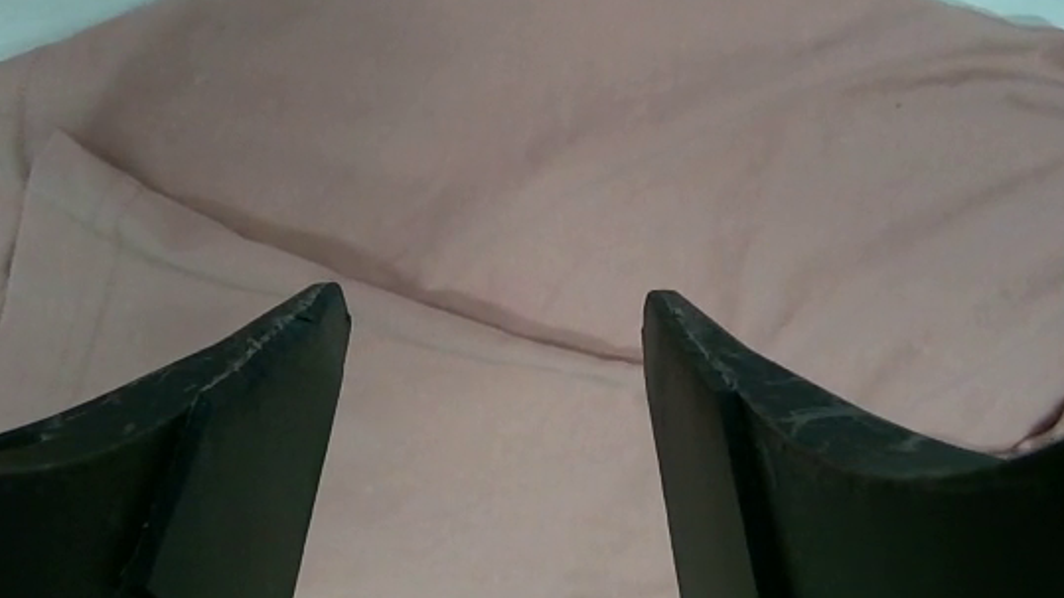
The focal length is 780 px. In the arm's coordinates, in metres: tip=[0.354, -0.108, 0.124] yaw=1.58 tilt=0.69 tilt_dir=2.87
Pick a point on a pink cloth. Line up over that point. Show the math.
Pink cloth: at (514, 103)
Spot straight below the gripper: (429, 196)
Error right in the image ≈ 0.027 m
Error up in the image ≈ 0.030 m
Image right, in the arm's axes = (cos(yaw), sin(yaw)) = (cos(1.58), sin(1.58)) = (-0.009, 1.000)
Image up, in the arm's axes = (-sin(yaw), cos(yaw)) = (-1.000, -0.009)
Move = error right · image right + error up · image up = 0.027 · (-0.009, 1.000) + 0.030 · (-1.000, -0.009) = (-0.030, 0.027) m
Target = tip + move = (0.354, -0.108) + (-0.030, 0.027) = (0.324, -0.081) m
Distance to move = √((-0.030)² + 0.027²) = 0.040 m
Already lined up (within 0.02 m)? 0.040 ≥ 0.02, so no
